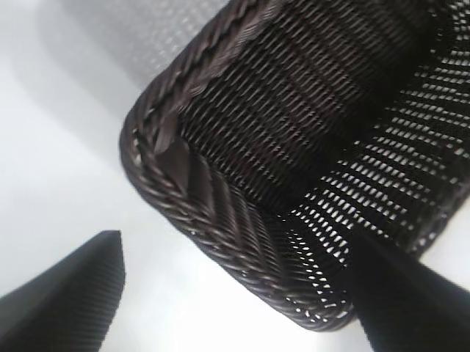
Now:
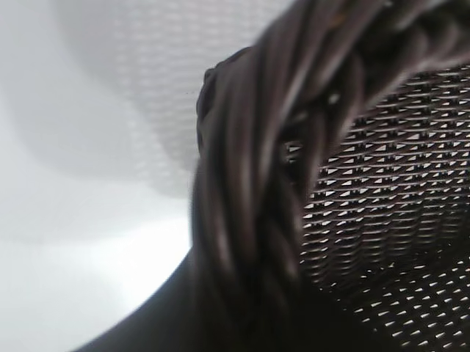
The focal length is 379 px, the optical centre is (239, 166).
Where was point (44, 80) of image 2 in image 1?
[119, 59]
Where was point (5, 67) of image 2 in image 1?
[93, 52]
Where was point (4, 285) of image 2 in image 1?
[104, 217]
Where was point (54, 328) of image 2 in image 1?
[141, 254]
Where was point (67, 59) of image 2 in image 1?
[133, 42]
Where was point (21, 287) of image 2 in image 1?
[115, 219]
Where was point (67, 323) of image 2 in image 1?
[151, 250]
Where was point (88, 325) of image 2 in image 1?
[166, 252]
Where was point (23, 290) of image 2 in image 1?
[117, 222]
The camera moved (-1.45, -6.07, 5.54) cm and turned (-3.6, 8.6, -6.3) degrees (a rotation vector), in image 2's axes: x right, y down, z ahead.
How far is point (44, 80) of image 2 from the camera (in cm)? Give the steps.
Match in image 1: (119, 59)
Lens distortion: small
With the camera's turn undone = (119, 59) rotated by (3.6, -8.6, 6.3) degrees = (65, 8)
Disparity in y = 8 - 80 = -72 px
Pixels from centre = 8 - 166 = -158 px
Depth = (focal length * move down - pixels from centre * move ahead) / disparity = (379 * (-6.07) - (-158) * 5.54) / (-72) = (-2300.53 - (-875.32)) / (-72) = -1425.21 / (-72) = 19.8 cm
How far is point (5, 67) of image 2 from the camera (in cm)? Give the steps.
Match in image 1: (93, 52)
Lens distortion: small
With the camera's turn undone = (93, 52) rotated by (3.6, -8.6, 6.3) degrees = (35, -4)
Disparity in y = -4 - 67 = -71 px
Pixels from centre = -4 - 166 = -170 px
Depth = (focal length * move down - pixels from centre * move ahead) / disparity = (379 * (-6.07) - (-170) * 5.54) / (-71) = (-2300.53 - (-941.8)) / (-71) = -1358.73 / (-71) = 19.1 cm
